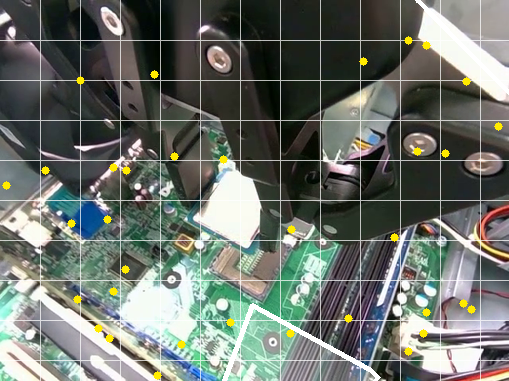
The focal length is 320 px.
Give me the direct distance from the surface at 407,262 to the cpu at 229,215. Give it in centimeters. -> 13.9
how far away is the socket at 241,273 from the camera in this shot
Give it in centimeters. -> 20.7
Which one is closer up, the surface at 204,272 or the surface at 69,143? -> surface at 69,143
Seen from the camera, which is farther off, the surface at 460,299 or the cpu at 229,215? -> surface at 460,299
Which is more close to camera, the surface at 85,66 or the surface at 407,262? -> surface at 85,66
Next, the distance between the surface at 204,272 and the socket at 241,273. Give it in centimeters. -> 2.5
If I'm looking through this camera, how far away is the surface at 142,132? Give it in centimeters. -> 11.4
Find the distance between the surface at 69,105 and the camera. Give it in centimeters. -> 15.4
